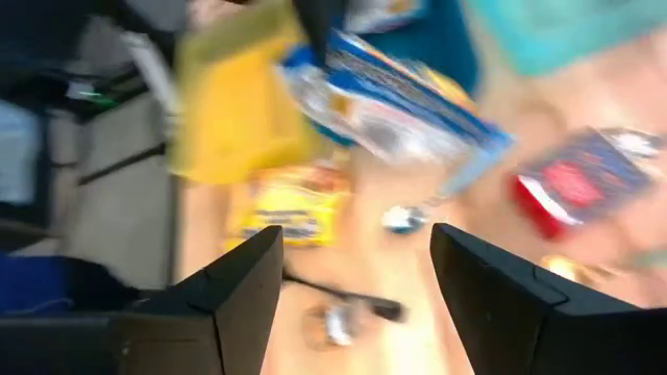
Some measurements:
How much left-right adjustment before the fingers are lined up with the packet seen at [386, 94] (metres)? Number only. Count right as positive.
+0.018

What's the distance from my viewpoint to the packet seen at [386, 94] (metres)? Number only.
0.183

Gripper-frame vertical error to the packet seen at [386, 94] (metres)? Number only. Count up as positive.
+0.037

